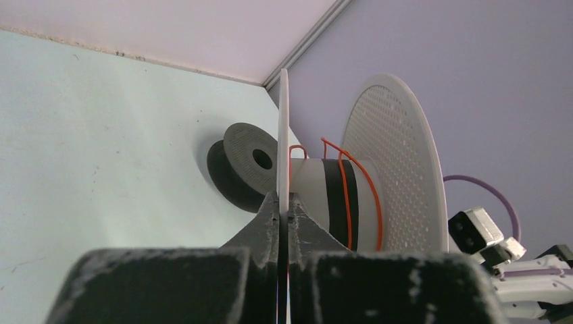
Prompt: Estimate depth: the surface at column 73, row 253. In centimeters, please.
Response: 35.3 cm

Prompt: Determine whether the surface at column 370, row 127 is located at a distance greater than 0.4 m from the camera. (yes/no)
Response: No

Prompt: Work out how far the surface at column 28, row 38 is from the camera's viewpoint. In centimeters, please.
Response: 48.7 cm

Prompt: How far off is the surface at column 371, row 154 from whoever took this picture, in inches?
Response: 7.2 in

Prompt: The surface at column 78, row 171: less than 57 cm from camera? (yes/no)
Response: Yes

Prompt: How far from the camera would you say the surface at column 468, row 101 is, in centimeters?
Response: 73.9 cm

